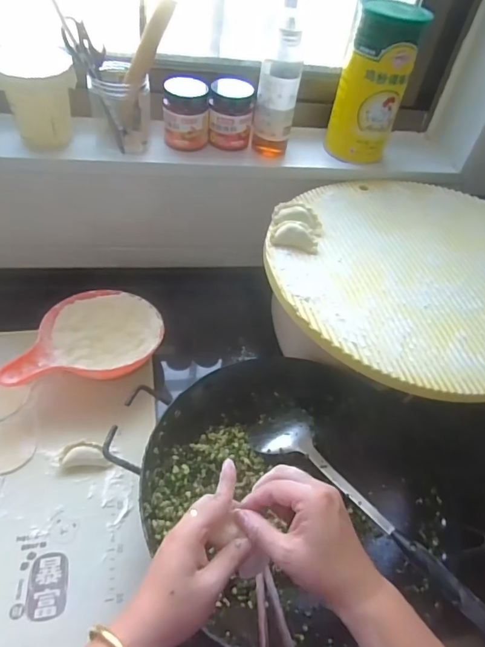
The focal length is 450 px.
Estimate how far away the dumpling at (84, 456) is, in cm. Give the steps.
Edge pixels: (59, 462), (108, 461)
True size ≈ 6.3 cm
Apparent size = √((108 - 59)² + (462 - 461)²) = 49 px
Depth = focal length × true size / apparent size = 450 × 6.3 / 49 = 57.9 cm
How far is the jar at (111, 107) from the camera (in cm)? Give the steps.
Edge pixels: (122, 61), (122, 153)
True size ≈ 13.4 cm
Apparent size = 153 - 61 = 92 px
Depth = focal length × true size / apparent size = 450 × 13.4 / 92 = 65.5 cm
